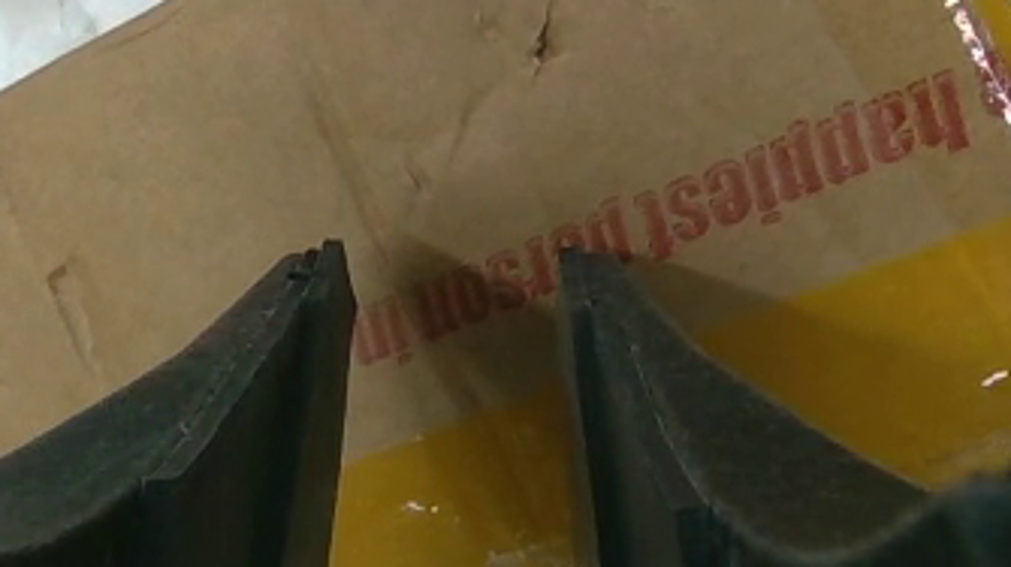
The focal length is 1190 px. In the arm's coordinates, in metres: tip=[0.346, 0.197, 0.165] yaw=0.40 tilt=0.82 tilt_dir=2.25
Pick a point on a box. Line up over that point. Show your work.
Box: pixel (964, 1)
Going straight down, the gripper lands at: (461, 270)
Gap right in the picture ≈ 0.061 m
Gap up in the picture ≈ 0.034 m
Picture right, in the arm's axes = (cos(yaw), sin(yaw)) = (cos(0.40), sin(0.40)) = (0.921, 0.389)
Picture up, in the arm's axes = (-sin(yaw), cos(yaw)) = (-0.389, 0.921)
Move = gap right · picture right + gap up · picture up = 0.061 · (0.921, 0.389) + 0.034 · (-0.389, 0.921) = (0.043, 0.055) m
New position = tip + move = (0.346, 0.197) + (0.043, 0.055) = (0.389, 0.252) m
Distance to move = √(0.043² + 0.055²) = 0.070 m
Lined up before the move (within 0.02 m)? 0.070 ≥ 0.02, so no
